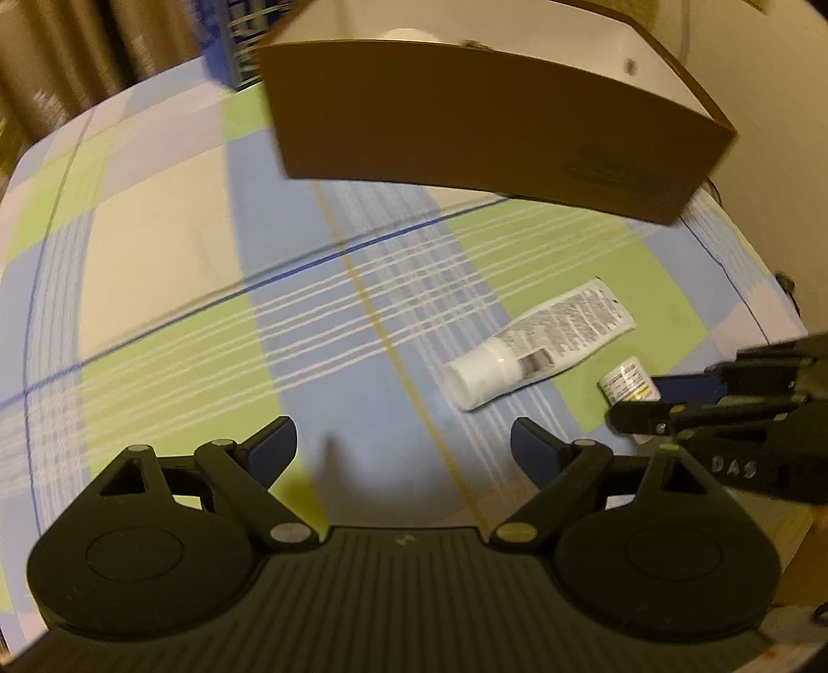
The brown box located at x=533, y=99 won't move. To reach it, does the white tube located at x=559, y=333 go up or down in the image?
up

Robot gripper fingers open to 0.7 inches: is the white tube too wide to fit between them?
yes

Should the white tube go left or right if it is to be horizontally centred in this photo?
left

